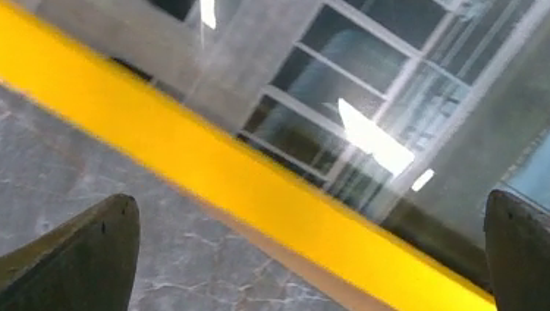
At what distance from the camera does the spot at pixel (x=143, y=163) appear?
around 9.0 in
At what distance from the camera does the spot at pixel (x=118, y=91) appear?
around 7.7 in
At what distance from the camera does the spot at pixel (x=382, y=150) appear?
around 8.7 in
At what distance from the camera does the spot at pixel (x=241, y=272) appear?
around 9.8 in
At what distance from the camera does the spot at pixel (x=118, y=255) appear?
around 5.3 in
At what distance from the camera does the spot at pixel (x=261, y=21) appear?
around 7.9 in
